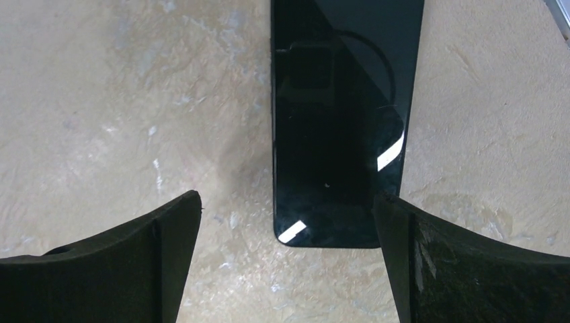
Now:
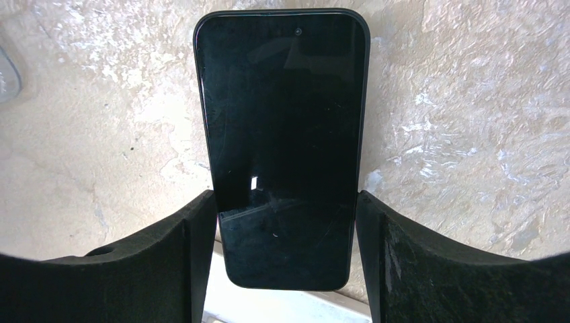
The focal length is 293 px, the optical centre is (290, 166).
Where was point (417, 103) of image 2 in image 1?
[275, 290]
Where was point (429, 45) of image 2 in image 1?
[262, 256]
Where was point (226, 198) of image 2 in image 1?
moved
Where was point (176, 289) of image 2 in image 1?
on the gripper
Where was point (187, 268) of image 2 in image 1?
on the gripper
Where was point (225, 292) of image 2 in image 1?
out of view
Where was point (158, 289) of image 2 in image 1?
on the gripper
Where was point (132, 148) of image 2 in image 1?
out of view
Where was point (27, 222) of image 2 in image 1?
out of view
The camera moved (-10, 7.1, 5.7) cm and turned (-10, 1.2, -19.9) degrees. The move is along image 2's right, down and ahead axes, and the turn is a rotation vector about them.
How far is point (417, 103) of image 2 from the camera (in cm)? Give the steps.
In image 1: (275, 290)
Lens distortion: small
Without the rotation = (275, 290) rotated by (10, -1.2, 19.9) degrees = (239, 222)
Parallax in x = 239 - 417 = -178 px
Pixels from centre = 239 - 290 = -51 px
Depth = (focal length * move right - pixels from centre * move ahead) / parallax = (293 * (-10) - (-51) * 5.7) / (-178) = (-2930 - (-290.7)) / (-178) = -2639.3 / (-178) = 14.8 cm
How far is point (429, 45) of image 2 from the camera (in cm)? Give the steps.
In image 1: (262, 256)
Lens distortion: small
Without the rotation = (262, 256) rotated by (10, -1.2, 19.9) degrees = (237, 188)
Parallax in x = 237 - 429 = -192 px
Pixels from centre = 237 - 290 = -53 px
Depth = (focal length * move right - pixels from centre * move ahead) / parallax = (293 * (-10) - (-53) * 5.7) / (-192) = (-2930 - (-302.1)) / (-192) = -2627.9 / (-192) = 13.7 cm
